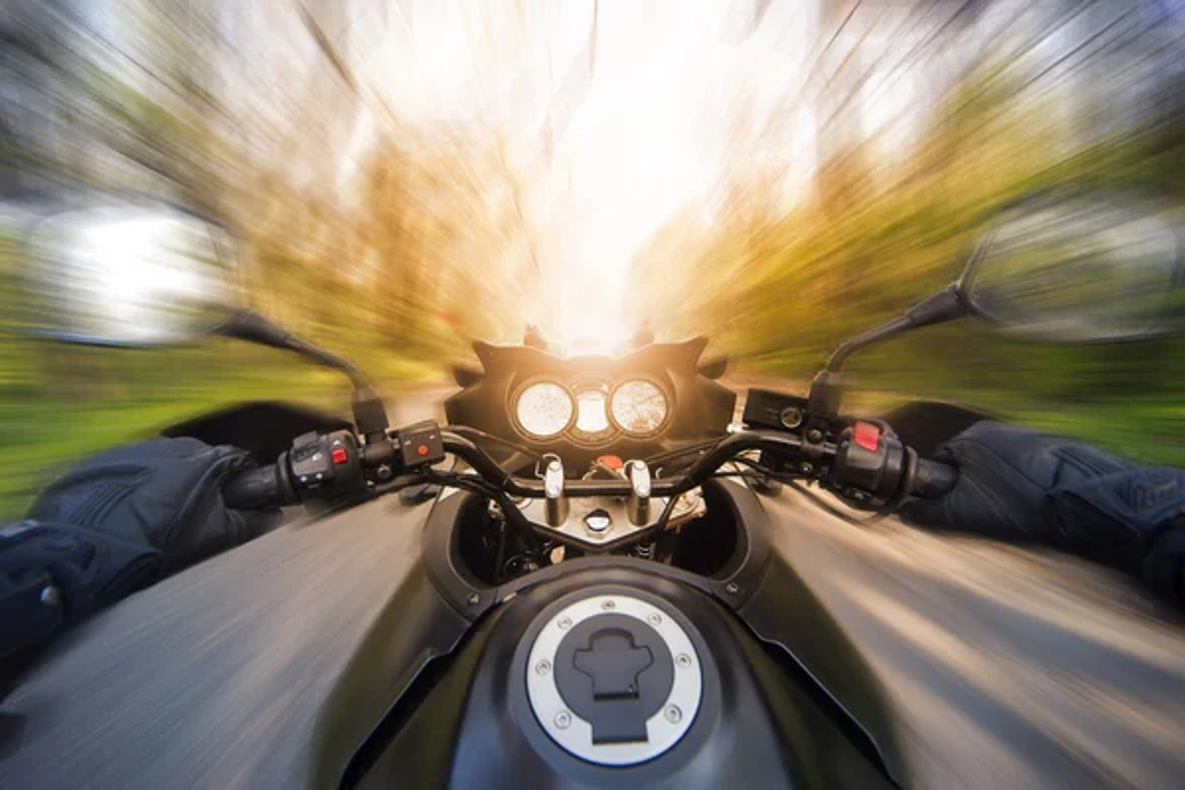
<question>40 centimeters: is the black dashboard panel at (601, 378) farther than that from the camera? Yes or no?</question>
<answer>Yes.</answer>
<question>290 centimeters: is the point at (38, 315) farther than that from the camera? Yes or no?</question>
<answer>No.</answer>
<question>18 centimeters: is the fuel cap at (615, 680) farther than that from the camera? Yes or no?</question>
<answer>Yes.</answer>
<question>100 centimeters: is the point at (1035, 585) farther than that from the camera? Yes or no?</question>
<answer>No.</answer>
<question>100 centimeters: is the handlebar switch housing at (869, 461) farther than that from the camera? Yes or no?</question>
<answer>No.</answer>
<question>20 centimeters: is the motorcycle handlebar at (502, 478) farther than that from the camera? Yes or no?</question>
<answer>Yes.</answer>
